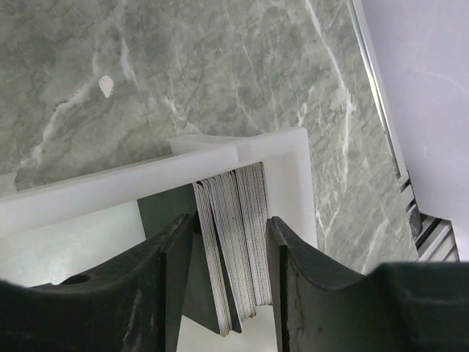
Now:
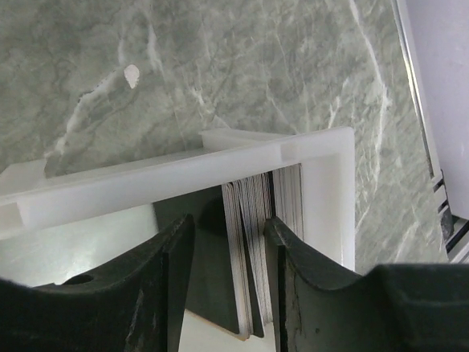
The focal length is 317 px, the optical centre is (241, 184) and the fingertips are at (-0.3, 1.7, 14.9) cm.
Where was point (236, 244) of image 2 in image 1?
[210, 241]
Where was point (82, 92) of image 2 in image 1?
[58, 102]
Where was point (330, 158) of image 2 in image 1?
[287, 157]
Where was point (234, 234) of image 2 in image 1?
[208, 231]
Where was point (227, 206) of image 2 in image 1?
[199, 205]
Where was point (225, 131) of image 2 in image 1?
[196, 137]
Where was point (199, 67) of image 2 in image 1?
[171, 77]
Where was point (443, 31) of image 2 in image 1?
[400, 43]
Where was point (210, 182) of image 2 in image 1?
[180, 181]
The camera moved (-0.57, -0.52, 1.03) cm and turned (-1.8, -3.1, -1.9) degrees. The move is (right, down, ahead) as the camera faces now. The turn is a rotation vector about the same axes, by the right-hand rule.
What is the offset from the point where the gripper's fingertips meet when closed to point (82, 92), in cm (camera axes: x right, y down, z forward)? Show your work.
Same point in image 1: (58, 102)
Lens distortion: small
Corrected for the turn = (58, 102) rotated by (1.8, 3.1, 1.9) degrees = (82, 88)
Disparity in y = 88 − 92 = -4 px, too small to triangulate
Depth ≈ 15.0 cm
Right of the camera = (x − centre x) × depth / focal length = (82 − 241) × 15.0 / 317 = -7.5 cm
Down from the camera = (y − centre y) × depth / focal length = (92 − 184) × 15.0 / 317 = -4.4 cm
From the fingertips = (right, down, depth) − fingertips = (-7.5, -4.4, 15.0) − (-0.3, 1.7, 14.9) = (-7.2, -6.1, 0.1) cm
Between the fingers? no
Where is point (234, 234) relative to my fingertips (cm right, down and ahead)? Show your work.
Same point in image 1: (208, 231)
Lens distortion: small
Corrected for the turn = (208, 231) rotated by (1.8, 3.1, 1.9) degrees = (224, 220)
Disparity in y = 220 − 234 = -14 px
Pixels from centre = 220 − 184 = 36 px
Depth = (focal length × move down − pixels from centre × move ahead) / disparity = (317 × (-0.52) − 36 × 1.03) / (-14) = (-164.84 − 37.08) / (-14) = -201.92 / (-14) = 14.4 cm
Right of the camera = (x − centre x) × depth / focal length = (234 − 241) × 14.4 / 317 = -0.3 cm
Down from the camera = (y − centre y) × depth / focal length = (234 − 184) × 14.4 / 317 = 2.3 cm
From the fingertips = (right, down, depth) − fingertips = (-0.3, 2.3, 14.4) − (-0.3, 1.7, 14.9) = (0.0, 0.6, -0.5) cm
Between the fingers? yes
